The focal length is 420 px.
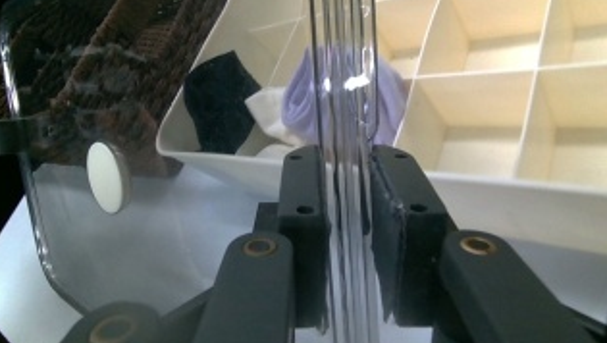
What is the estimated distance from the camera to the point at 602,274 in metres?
0.167

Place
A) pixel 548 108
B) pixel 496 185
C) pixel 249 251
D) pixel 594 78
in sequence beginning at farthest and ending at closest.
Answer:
1. pixel 548 108
2. pixel 594 78
3. pixel 496 185
4. pixel 249 251

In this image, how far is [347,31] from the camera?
9.0 cm

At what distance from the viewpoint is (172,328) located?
0.062 metres

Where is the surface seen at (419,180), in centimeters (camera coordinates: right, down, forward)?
(2.4, 0.2, 8.8)

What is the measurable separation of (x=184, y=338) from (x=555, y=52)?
20.3cm

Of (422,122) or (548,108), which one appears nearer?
(548,108)

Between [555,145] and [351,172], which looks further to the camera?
[555,145]

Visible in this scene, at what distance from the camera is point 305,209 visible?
79 millimetres

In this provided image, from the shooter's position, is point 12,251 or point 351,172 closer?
point 351,172

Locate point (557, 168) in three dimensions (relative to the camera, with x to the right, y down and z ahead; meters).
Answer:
(0.119, -0.001, 0.193)

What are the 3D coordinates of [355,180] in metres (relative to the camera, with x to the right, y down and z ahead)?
(0.012, 0.002, 0.094)

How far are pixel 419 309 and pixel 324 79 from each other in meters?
0.051

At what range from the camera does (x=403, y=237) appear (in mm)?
77

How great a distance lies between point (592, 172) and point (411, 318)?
151 millimetres

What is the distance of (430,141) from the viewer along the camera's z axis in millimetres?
226

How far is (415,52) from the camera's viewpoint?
282 mm

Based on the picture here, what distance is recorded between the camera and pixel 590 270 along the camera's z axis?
0.170 m

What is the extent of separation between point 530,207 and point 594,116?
74mm

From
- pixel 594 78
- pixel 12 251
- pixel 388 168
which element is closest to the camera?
pixel 388 168

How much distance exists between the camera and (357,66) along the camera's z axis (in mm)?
92

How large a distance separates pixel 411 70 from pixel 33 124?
0.259 m
